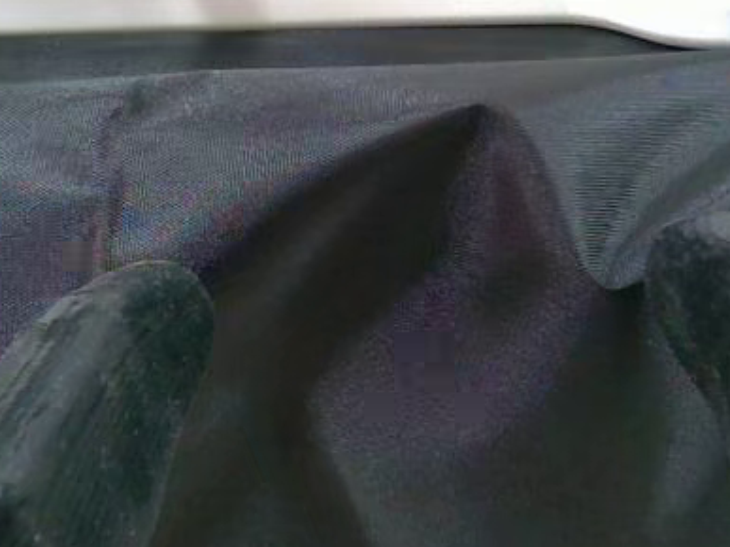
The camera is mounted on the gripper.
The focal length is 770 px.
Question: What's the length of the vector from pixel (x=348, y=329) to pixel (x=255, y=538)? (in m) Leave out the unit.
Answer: 0.044

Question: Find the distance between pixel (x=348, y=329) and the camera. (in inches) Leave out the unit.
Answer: 5.1

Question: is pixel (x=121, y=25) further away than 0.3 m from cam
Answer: no

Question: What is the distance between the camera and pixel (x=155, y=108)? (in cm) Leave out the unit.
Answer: 12.9

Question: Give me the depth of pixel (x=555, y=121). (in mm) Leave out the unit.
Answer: 123

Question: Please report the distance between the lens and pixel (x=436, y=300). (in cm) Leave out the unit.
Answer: 12.6

